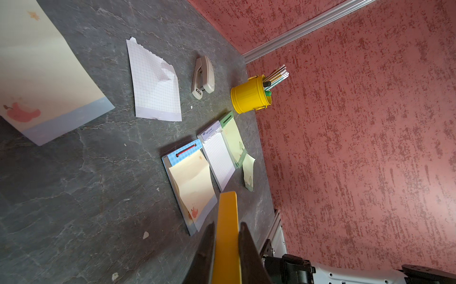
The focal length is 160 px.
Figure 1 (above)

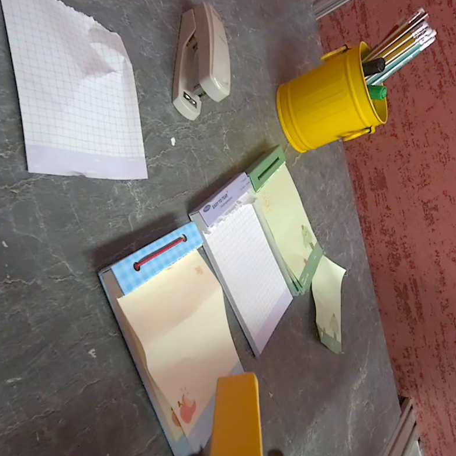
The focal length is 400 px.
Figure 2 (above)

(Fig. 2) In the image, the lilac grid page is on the left.
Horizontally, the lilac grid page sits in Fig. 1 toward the left.
